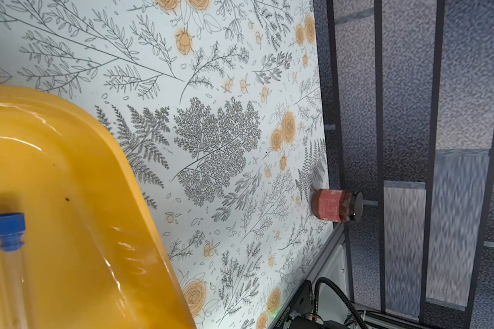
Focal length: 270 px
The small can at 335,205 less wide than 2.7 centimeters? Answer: No.
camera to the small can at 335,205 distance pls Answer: The small can at 335,205 sits about 48.8 centimeters away.
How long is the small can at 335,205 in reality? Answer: About 9.2 centimeters.
